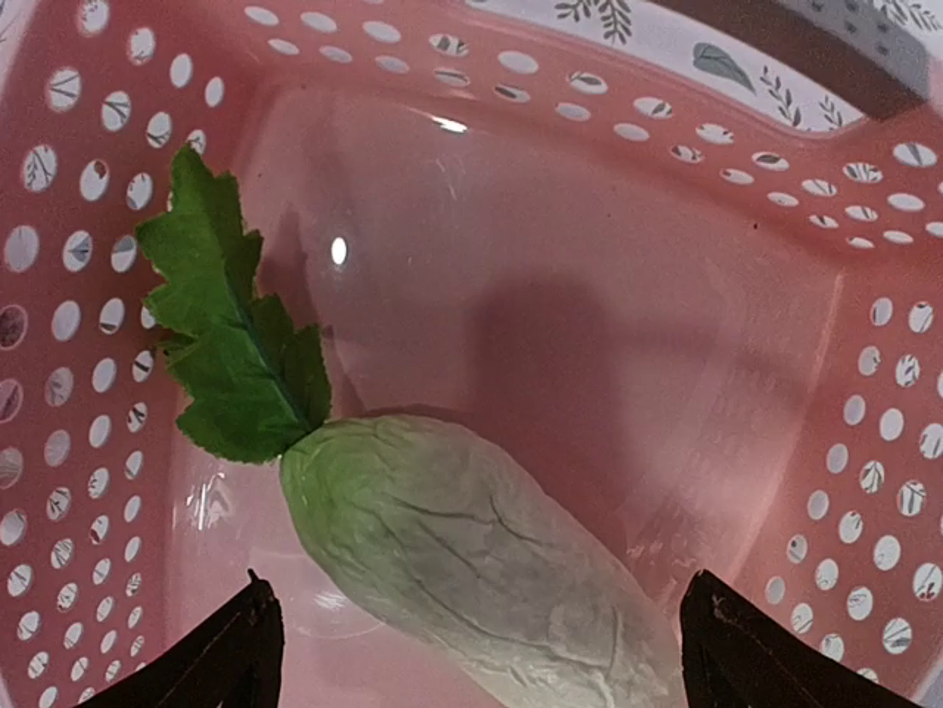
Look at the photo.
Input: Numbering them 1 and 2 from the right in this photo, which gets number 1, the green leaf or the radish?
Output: The radish.
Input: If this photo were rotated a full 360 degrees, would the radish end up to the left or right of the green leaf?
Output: Right.
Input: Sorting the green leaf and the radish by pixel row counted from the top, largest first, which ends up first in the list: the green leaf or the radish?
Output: The radish.
